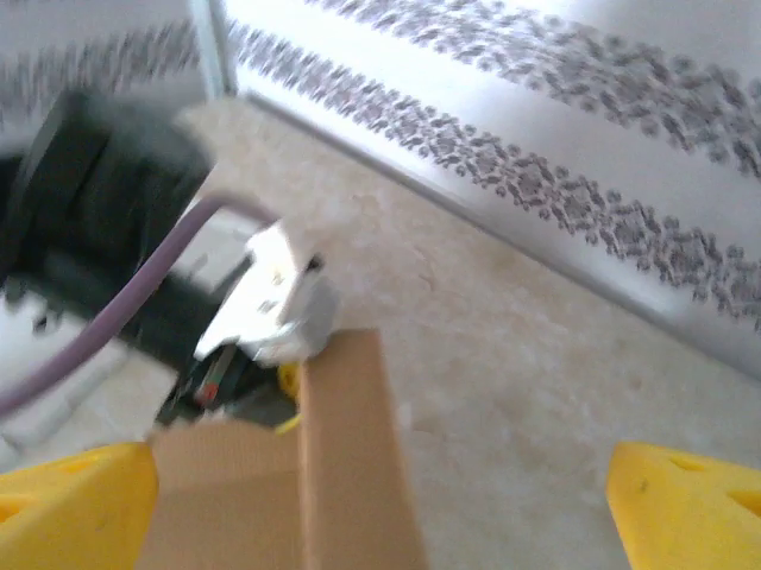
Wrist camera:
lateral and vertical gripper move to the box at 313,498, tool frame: 0.029 meters to the left; 0.094 meters down
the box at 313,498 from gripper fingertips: 0.122 meters
